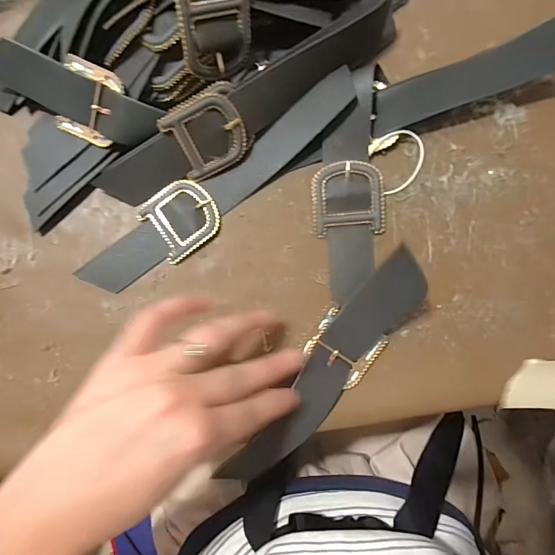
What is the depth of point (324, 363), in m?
0.254
